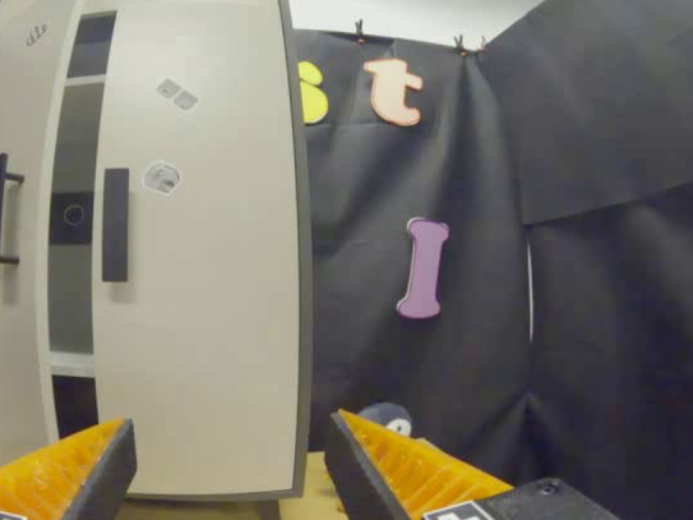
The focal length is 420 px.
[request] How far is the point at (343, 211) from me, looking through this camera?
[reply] 42.6 inches
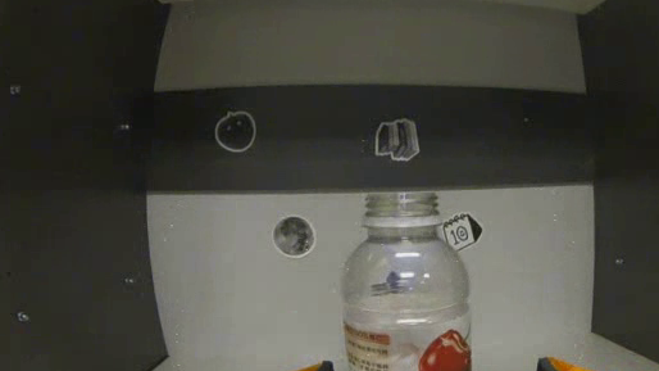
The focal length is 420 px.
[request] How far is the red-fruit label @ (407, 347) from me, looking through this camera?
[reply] 6.1 inches
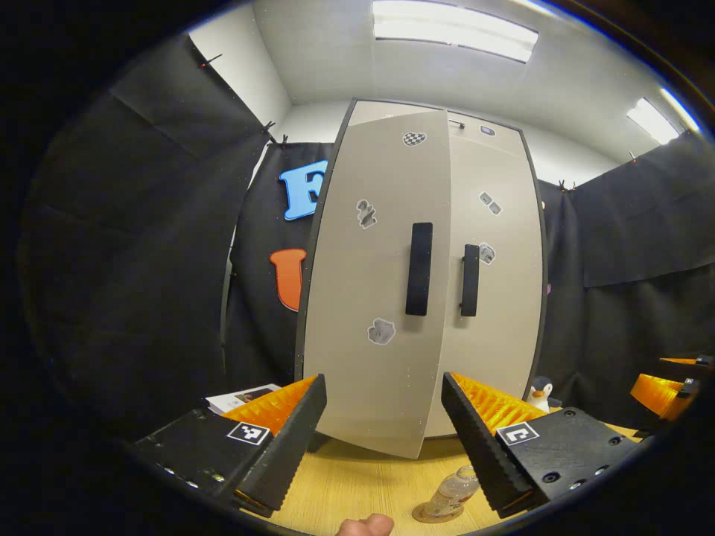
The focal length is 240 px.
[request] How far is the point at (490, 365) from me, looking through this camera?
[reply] 14.6 inches
